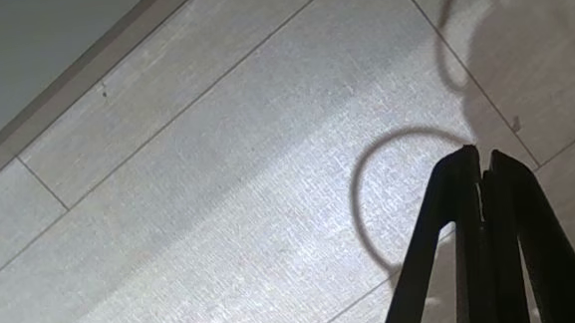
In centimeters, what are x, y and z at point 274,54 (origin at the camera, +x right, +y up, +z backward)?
(-0.7, 7.7, -48.4)

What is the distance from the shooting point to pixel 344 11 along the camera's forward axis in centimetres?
46.6

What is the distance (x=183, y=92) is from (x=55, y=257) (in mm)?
175

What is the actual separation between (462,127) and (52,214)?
1.069ft

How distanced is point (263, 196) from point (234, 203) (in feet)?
0.077

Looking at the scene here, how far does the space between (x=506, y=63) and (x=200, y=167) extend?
0.241 meters

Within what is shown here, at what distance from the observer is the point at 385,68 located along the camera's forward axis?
0.468 meters

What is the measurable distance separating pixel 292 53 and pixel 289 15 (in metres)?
0.026

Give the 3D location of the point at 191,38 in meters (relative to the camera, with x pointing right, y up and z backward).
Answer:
(-0.065, 0.088, -0.495)

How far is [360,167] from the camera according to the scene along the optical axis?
48.8 centimetres

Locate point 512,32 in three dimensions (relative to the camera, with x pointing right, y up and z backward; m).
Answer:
(0.158, 0.092, -0.442)

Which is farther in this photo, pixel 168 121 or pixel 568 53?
pixel 168 121

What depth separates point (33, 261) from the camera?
0.564 m

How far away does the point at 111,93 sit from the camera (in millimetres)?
518

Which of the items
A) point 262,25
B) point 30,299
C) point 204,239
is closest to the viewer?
point 262,25

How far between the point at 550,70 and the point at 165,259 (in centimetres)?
32.9

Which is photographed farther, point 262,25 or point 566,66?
point 262,25

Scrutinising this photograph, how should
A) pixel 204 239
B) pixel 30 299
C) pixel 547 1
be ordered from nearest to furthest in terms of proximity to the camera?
pixel 547 1 < pixel 204 239 < pixel 30 299

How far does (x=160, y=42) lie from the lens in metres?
0.500

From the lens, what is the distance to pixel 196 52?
1.627 ft

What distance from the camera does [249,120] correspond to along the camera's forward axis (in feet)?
1.636

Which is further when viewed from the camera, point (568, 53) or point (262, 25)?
point (262, 25)

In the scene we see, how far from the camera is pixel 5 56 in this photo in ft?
1.459
